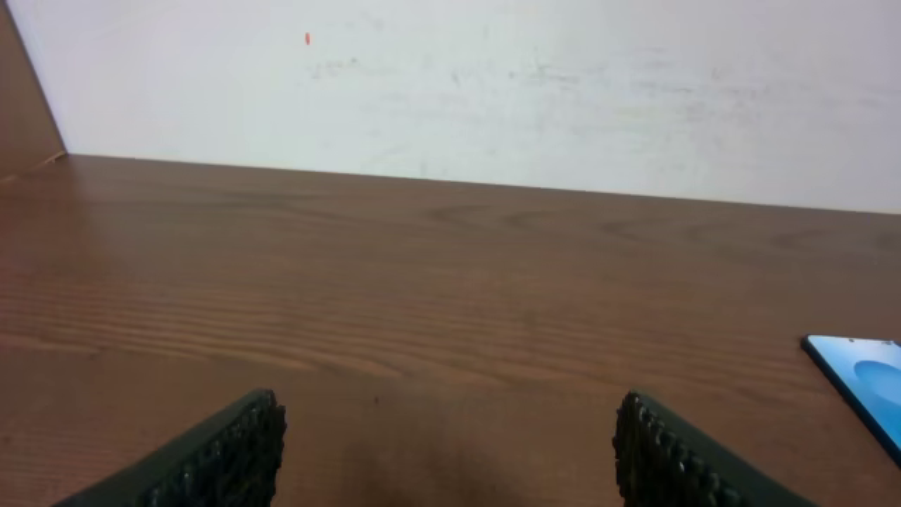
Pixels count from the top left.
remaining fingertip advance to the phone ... 8.0 in
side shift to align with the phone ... 12.2 in right
